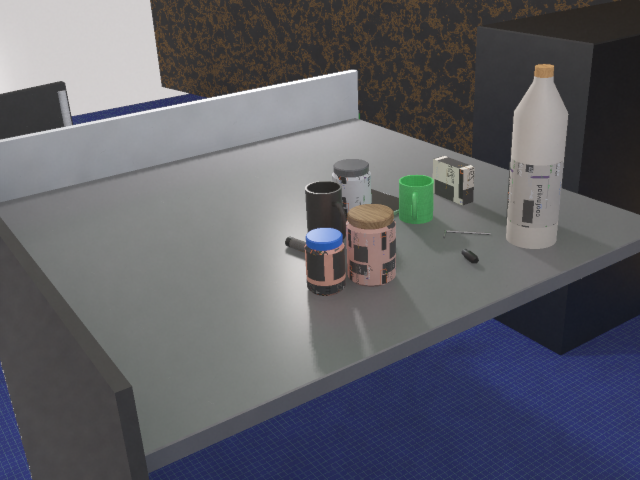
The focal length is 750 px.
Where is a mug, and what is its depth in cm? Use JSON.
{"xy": [325, 206], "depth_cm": 132.0}
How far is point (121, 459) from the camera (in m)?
0.887
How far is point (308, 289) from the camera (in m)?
1.214
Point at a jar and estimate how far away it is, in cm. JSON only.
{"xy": [325, 261], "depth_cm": 117.2}
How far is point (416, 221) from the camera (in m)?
1.442
